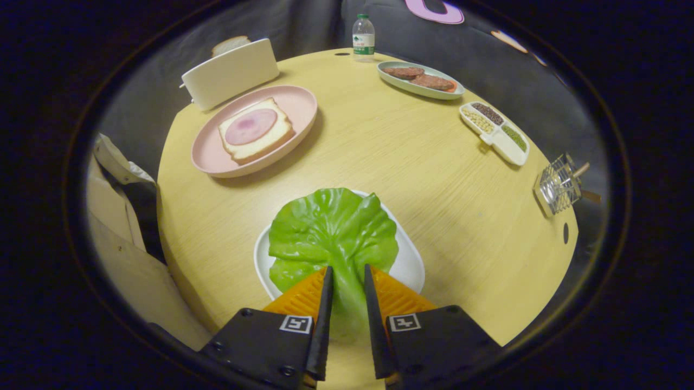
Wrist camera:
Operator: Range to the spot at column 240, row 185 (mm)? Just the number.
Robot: 190
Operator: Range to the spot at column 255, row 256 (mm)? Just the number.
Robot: 150
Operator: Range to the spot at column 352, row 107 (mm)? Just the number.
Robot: 250
